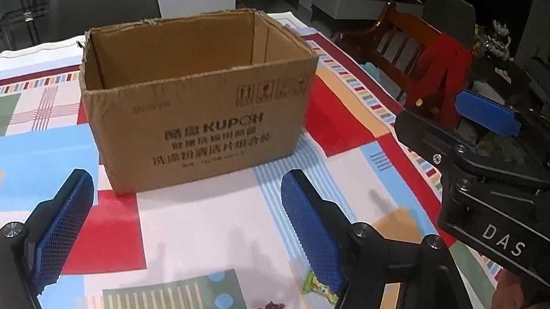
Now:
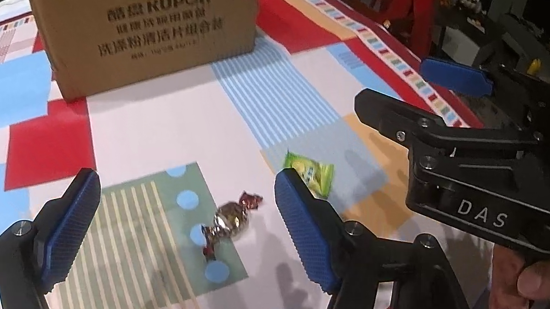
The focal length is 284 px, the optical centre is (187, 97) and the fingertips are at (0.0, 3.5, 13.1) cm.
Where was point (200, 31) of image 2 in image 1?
[249, 144]
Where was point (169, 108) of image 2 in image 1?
[213, 213]
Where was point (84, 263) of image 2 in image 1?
out of view
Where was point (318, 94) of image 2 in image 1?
[345, 201]
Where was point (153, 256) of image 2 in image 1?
out of view
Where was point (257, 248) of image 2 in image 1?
out of view
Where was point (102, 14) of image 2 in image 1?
[160, 134]
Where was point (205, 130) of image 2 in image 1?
[243, 239]
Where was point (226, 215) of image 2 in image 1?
out of view
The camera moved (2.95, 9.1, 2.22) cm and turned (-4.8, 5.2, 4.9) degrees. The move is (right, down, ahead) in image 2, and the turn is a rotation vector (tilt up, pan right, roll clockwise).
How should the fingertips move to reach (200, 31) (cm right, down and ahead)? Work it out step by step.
Match in image 1: (249, 144)
Lens distortion: small
Without the rotation = (249, 144) rotated by (4.8, -5.2, -4.9) degrees = (225, 115)
Disparity in y = 115 − 31 = 84 px
Pixels from centre = 115 − 97 = 18 px
Depth = (focal length × move down − pixels from centre × move ahead) / disparity = (284 × 9.1 − 18 × 2.22) / 84 = (2584.4 − 39.96) / 84 = 2544.44 / 84 = 30.3 cm
Right of the camera ≈ 1.5 cm
Down from the camera ≈ -7.2 cm
Offset = (right, down, depth) − fingertips = (1.5, -7.2, 30.3) − (0.0, 3.5, 13.1) = (1.5, -10.7, 17.2) cm
Between the fingers? no
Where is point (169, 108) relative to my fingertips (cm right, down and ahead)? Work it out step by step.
Match in image 1: (213, 213)
Lens distortion: too large to triangulate
Depth by eye ≈ 28.6 cm
Right of the camera = (x − centre x) × depth / focal length = (169 − 187) × 28.6 / 284 = -1.8 cm
Down from the camera = (y − centre y) × depth / focal length = (108 − 97) × 28.6 / 284 = 1.1 cm
Offset = (right, down, depth) − fingertips = (-1.8, 1.1, 28.6) − (0.0, 3.5, 13.1) = (-1.8, -2.4, 15.5) cm
Between the fingers? no
